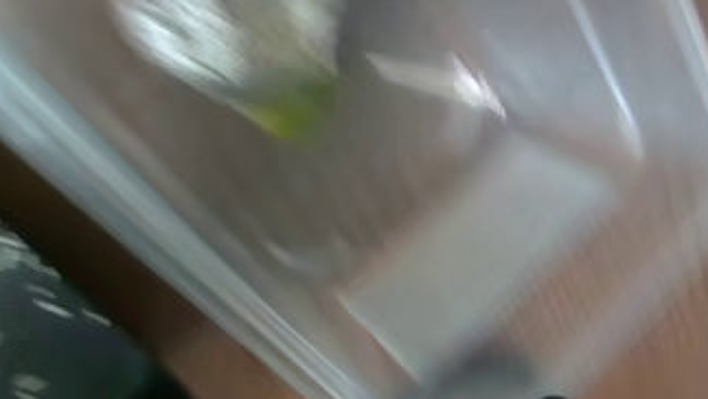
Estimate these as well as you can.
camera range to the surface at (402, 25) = 25.4cm.
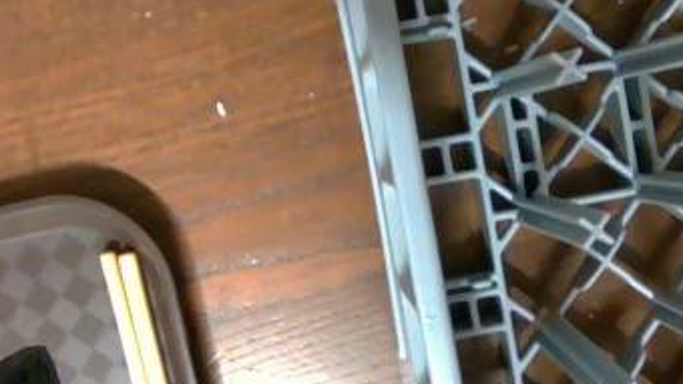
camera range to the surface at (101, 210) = 29.0cm.
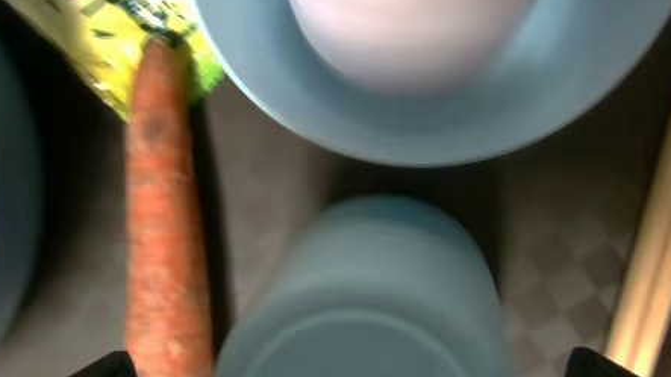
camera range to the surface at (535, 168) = 16.0cm.
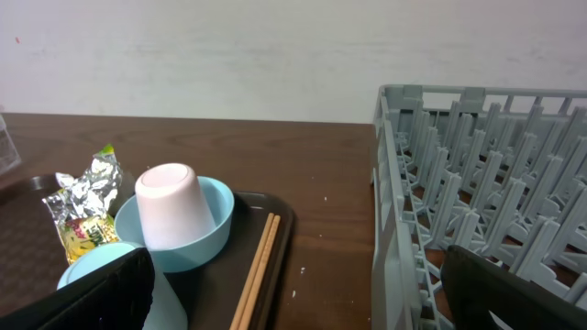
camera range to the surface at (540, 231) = 21.6cm.
